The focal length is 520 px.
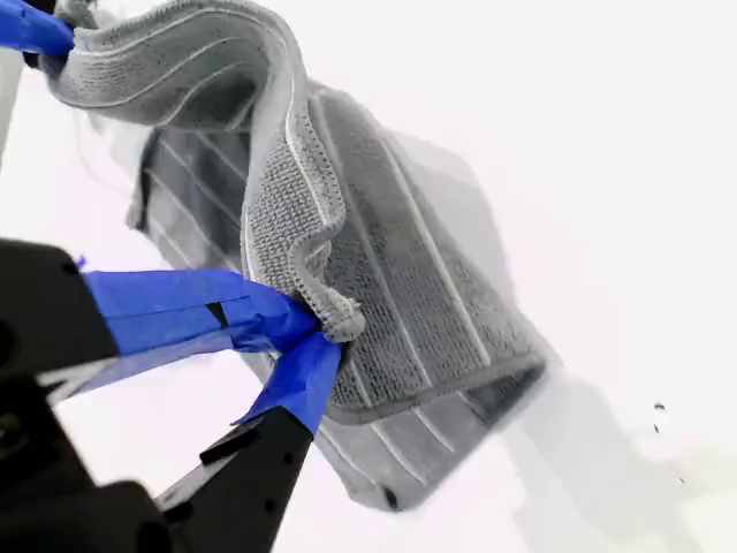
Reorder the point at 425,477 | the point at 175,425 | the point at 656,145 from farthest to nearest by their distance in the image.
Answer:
the point at 175,425 → the point at 425,477 → the point at 656,145

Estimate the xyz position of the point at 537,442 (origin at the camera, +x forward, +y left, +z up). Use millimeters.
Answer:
(224, -71, -72)

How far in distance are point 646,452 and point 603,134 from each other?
0.124 m

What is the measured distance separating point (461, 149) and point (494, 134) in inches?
0.67

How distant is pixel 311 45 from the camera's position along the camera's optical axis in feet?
0.987

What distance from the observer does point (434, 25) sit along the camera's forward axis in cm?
25.5

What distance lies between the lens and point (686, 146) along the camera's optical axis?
0.190 meters

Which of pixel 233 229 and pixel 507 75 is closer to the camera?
pixel 507 75

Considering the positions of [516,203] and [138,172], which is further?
[138,172]

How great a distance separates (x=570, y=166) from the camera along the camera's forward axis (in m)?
0.215

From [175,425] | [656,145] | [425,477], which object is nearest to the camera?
[656,145]

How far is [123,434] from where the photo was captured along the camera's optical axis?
439 mm

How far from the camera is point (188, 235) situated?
0.365 meters

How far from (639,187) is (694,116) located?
1.17 inches

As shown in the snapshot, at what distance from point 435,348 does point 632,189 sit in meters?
0.097

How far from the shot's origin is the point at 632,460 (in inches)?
7.95

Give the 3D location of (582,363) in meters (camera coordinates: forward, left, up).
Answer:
(0.213, -0.085, -0.036)

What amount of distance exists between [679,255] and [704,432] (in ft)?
0.211

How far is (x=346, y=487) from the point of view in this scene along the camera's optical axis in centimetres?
28.7

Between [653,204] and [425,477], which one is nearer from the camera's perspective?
[653,204]

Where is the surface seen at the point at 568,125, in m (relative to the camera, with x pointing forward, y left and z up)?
(0.215, -0.081, 0.062)

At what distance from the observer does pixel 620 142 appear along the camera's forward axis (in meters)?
0.203
